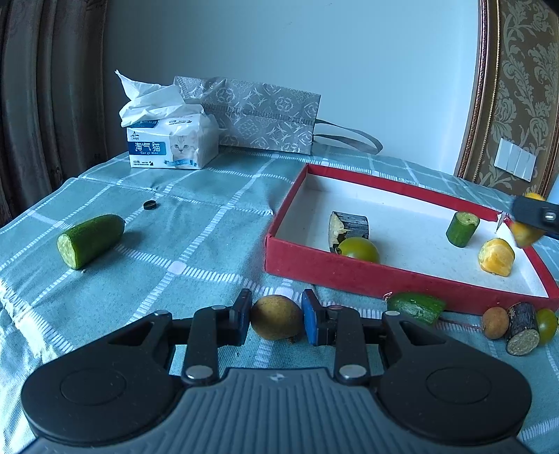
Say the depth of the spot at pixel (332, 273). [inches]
7.1 in
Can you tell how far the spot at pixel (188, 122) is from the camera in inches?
13.2 in
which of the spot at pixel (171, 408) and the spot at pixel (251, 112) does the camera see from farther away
The spot at pixel (251, 112)
